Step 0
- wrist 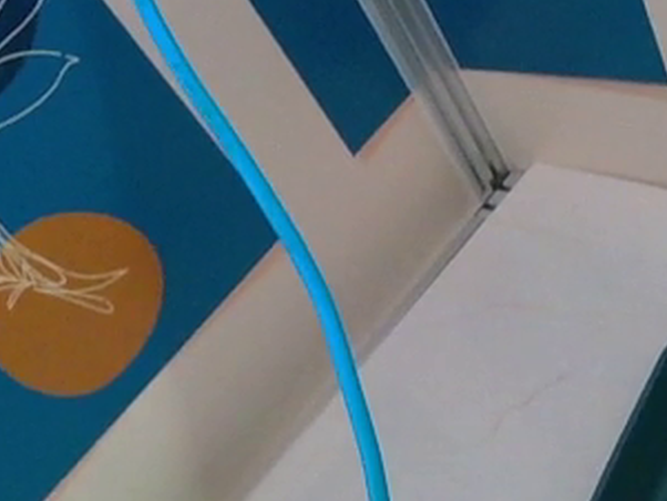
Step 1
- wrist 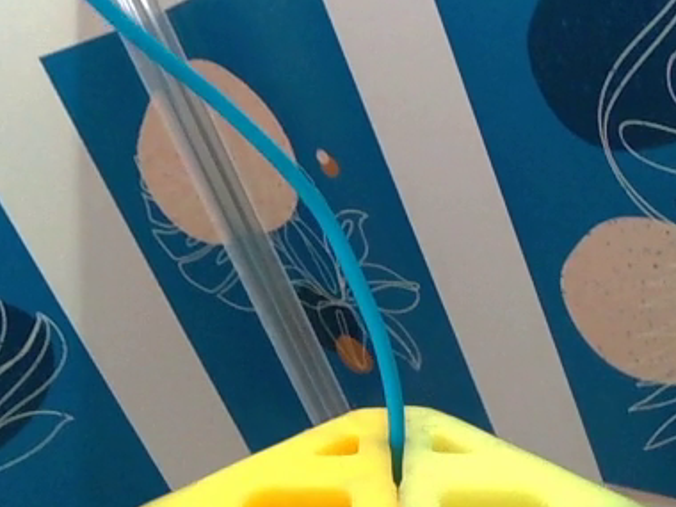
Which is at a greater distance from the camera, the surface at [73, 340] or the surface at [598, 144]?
The farther one is the surface at [73, 340].
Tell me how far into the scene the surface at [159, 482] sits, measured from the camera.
Its depth is about 0.854 meters.
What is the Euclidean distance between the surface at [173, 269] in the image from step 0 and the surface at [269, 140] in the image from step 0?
roughly 0.152 meters
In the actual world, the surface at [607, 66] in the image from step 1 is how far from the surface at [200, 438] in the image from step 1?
0.649 meters or so.
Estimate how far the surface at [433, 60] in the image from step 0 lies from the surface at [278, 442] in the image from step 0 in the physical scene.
0.431 meters
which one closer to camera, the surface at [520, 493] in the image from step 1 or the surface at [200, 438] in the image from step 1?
The surface at [520, 493] in the image from step 1, I think.
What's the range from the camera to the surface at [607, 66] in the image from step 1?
It's 0.494 meters away.
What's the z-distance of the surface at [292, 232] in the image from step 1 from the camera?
0.873 meters from the camera.
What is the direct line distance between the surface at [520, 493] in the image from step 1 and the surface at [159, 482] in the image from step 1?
~0.848 meters
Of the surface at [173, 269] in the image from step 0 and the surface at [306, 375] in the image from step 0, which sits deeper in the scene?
The surface at [306, 375] in the image from step 0 sits farther back.
